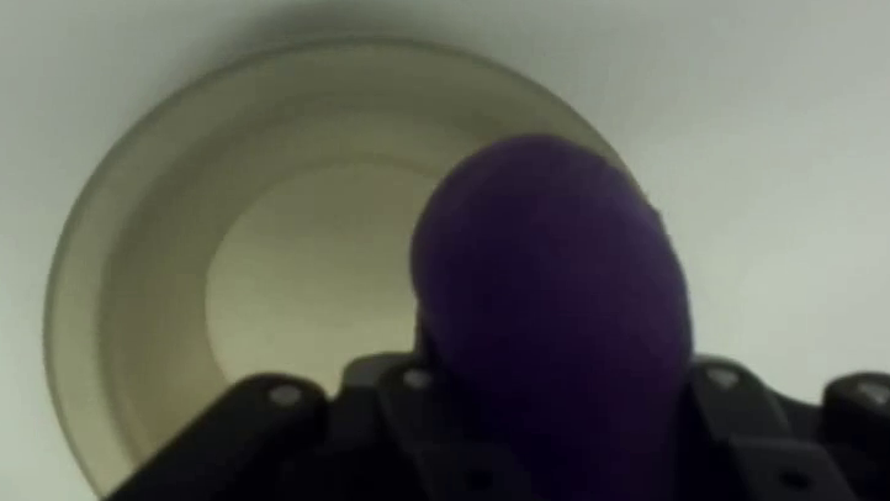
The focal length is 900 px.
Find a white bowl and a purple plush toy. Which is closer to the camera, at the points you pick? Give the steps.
White bowl: pixel (232, 272), depth ~ 25.3 cm
Purple plush toy: pixel (545, 265), depth ~ 13.4 cm
Compare the depths: 13.4 < 25.3
Closer: purple plush toy
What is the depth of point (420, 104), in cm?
21.6
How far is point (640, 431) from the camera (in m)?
0.124
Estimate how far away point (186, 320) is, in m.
0.252
